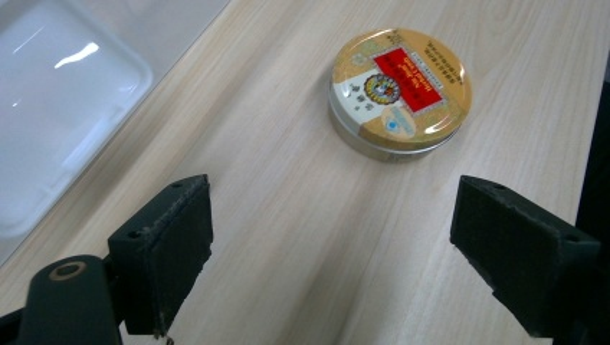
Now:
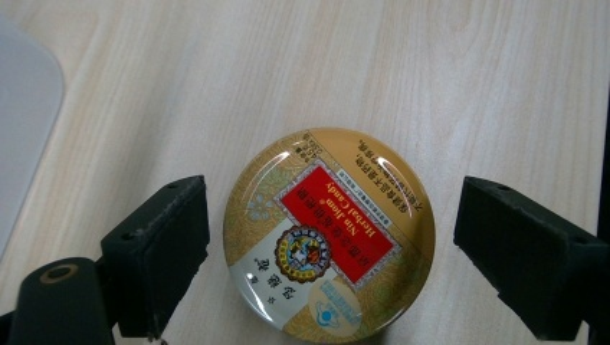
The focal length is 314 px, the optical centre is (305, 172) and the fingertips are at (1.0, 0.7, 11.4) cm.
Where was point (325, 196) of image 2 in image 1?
[402, 63]
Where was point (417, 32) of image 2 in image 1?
[471, 15]
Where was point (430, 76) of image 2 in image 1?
[477, 39]
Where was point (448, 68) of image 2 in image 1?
[489, 38]
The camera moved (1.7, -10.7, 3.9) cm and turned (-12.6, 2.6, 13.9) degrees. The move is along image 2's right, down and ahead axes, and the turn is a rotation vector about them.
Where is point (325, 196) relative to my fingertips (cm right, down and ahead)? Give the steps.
Same point in image 1: (402, 63)
Lens distortion: small
Without the rotation = (402, 63) rotated by (12.6, -2.6, -13.9) degrees = (356, -41)
Disparity in y = -41 − 196 = -237 px
Pixels from centre = -41 − 172 = -213 px
Depth = (focal length × move down − pixels from centre × move ahead) ÷ disparity = (314 × (-10.7) − (-213) × 3.9) ÷ (-237) = (-3359.8 − (-830.7)) ÷ (-237) = -2529.1 ÷ (-237) = 10.7 cm
Right of the camera = (x − centre x) × depth ÷ focal length = (325 − 305) × 10.7 ÷ 314 = 0.7 cm
Down from the camera = (y − centre y) × depth ÷ focal length = (196 − 172) × 10.7 ÷ 314 = 0.8 cm
From the fingertips = (right, down, depth) − fingertips = (0.7, 0.8, 10.7) − (1.0, 0.7, 11.4) = (-0.3, 0.1, -0.7) cm
Between the fingers? yes
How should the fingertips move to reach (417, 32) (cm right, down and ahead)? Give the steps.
Same point in image 1: (471, 15)
Lens distortion: small
Without the rotation = (471, 15) rotated by (12.6, -2.6, -13.9) degrees = (422, -120)
Disparity in y = -120 − 32 = -152 px
Pixels from centre = -120 − 172 = -292 px
Depth = (focal length × move down − pixels from centre × move ahead) ÷ disparity = (314 × (-10.7) − (-292) × 3.9) ÷ (-152) = (-3359.8 − (-1138.8)) ÷ (-152) = -2221 ÷ (-152) = 14.6 cm
Right of the camera = (x − centre x) × depth ÷ focal length = (417 − 305) × 14.6 ÷ 314 = 5.2 cm
Down from the camera = (y − centre y) × depth ÷ focal length = (32 − 172) × 14.6 ÷ 314 = -6.5 cm
From the fingertips = (right, down, depth) − fingertips = (5.2, -6.5, 14.6) − (1.0, 0.7, 11.4) = (4.2, -7.2, 3.2) cm
Between the fingers? no
